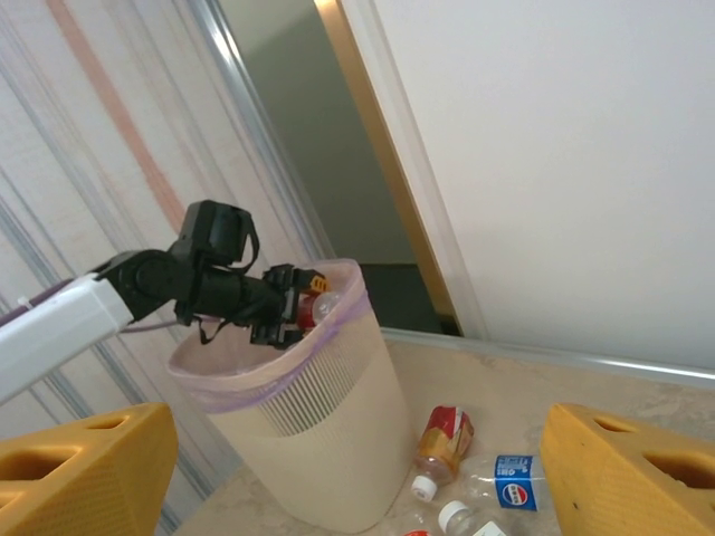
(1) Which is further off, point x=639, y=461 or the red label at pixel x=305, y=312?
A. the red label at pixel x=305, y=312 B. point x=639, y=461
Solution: A
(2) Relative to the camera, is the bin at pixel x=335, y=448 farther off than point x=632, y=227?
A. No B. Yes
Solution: A
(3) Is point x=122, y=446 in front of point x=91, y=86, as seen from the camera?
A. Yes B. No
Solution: A
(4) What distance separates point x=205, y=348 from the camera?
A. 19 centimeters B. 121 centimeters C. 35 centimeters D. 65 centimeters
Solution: D
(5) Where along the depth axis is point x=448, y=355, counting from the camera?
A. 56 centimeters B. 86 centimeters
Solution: B
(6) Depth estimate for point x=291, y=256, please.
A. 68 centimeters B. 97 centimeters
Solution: B
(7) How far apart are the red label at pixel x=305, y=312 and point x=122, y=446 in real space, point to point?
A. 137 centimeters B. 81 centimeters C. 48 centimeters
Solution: C
